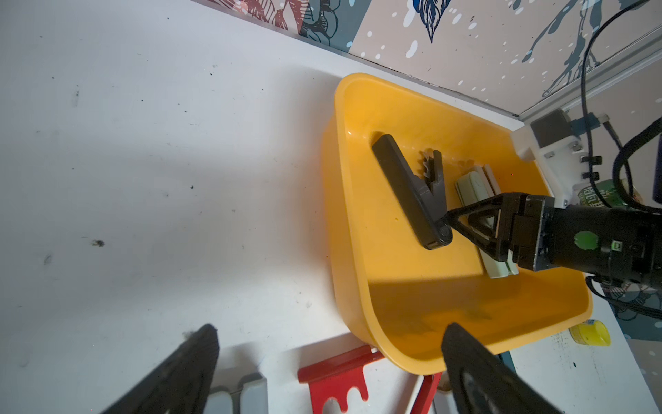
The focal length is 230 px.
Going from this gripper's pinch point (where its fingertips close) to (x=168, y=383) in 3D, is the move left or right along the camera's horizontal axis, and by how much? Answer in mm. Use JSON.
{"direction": "left", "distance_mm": 47}

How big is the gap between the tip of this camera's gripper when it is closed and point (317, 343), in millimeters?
118

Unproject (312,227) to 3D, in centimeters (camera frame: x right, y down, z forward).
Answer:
(-1.7, 2.3, 23.0)

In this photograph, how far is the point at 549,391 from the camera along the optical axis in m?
0.300

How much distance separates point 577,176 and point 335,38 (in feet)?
1.154

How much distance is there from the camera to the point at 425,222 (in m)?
0.270

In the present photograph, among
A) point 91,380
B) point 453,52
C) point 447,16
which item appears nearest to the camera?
point 91,380

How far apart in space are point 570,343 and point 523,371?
0.141 m

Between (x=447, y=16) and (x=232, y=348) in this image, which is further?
(x=447, y=16)

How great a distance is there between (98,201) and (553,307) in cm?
47.7

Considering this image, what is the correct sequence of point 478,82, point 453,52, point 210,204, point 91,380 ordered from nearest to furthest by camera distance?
point 91,380
point 210,204
point 453,52
point 478,82

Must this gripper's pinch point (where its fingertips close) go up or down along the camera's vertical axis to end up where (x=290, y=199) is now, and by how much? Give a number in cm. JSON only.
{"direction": "up", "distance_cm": 5.3}

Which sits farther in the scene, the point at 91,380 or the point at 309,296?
the point at 309,296

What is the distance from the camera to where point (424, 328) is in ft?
0.762

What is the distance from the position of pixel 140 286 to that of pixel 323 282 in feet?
0.452

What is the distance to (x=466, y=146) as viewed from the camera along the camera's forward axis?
0.357 m

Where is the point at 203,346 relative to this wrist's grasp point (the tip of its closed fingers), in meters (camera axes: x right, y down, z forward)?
(-0.046, -0.001, -0.010)

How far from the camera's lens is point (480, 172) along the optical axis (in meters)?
0.360

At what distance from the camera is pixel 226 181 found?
0.684 feet

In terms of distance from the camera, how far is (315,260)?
0.220 m

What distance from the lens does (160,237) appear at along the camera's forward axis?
173 mm

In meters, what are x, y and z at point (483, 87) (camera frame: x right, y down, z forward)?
(0.353, -0.245, 0.529)

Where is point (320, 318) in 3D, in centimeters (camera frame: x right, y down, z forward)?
(-0.8, 9.5, 20.3)

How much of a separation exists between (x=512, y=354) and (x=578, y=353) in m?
0.172

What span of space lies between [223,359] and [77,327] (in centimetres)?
8.8

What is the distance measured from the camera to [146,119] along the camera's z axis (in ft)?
0.646

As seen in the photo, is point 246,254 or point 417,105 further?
point 417,105
